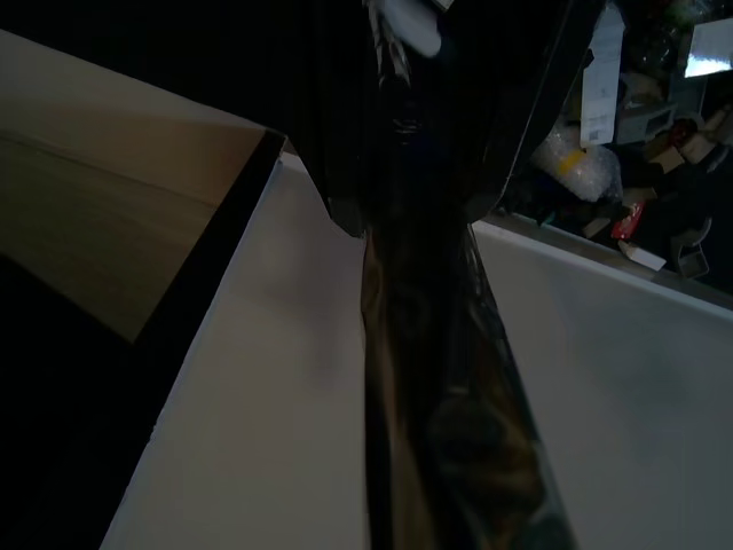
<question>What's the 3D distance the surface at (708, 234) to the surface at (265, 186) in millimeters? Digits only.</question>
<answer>705</answer>
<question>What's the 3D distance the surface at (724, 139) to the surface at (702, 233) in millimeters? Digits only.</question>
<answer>172</answer>
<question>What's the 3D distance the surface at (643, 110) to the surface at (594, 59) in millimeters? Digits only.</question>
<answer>108</answer>
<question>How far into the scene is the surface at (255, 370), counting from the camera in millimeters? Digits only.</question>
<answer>320</answer>
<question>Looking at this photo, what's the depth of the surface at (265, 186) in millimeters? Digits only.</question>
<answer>530</answer>
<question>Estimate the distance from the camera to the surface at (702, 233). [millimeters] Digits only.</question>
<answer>715</answer>
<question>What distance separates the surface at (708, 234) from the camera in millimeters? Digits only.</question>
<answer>728</answer>
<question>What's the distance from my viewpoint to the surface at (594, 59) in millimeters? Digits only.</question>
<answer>561</answer>
